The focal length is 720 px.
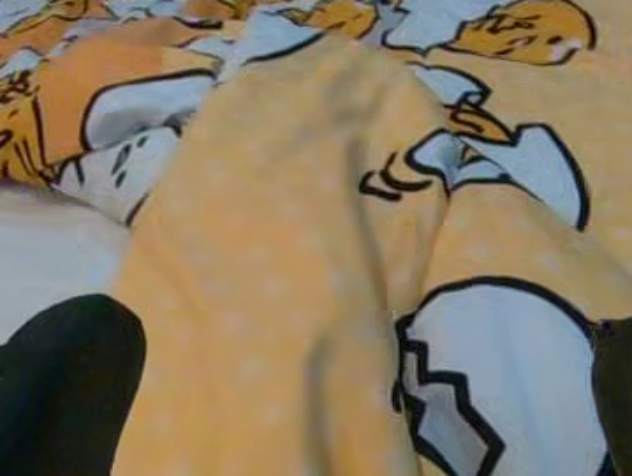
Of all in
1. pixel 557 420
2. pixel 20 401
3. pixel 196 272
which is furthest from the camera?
pixel 196 272

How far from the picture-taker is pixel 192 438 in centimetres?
26.3

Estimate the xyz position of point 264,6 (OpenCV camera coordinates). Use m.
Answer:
(-0.053, -0.240, 0.762)

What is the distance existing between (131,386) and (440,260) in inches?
9.29

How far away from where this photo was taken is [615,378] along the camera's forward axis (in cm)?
9.7

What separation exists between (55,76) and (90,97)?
1.84 inches

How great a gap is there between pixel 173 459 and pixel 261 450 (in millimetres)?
36

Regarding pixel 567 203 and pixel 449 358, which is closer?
pixel 449 358

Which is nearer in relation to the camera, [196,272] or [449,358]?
[449,358]

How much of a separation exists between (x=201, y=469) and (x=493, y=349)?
0.122 m

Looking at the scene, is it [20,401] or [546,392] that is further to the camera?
[546,392]

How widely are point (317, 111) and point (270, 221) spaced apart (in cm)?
9.7

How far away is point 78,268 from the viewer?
446mm

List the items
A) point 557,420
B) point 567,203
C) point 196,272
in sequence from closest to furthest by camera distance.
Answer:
point 557,420, point 196,272, point 567,203

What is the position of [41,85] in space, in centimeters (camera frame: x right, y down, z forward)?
(-19.4, -10.7, 50.9)

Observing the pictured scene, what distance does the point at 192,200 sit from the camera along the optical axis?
1.211ft

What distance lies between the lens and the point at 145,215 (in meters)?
0.380

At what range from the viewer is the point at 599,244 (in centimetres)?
36.1

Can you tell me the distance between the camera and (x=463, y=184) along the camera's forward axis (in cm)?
35.8

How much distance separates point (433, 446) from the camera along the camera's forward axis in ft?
0.871

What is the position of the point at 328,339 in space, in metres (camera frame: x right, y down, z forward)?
(0.005, 0.040, 0.276)

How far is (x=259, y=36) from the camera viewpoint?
1.657 ft

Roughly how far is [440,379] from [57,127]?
33.2 centimetres
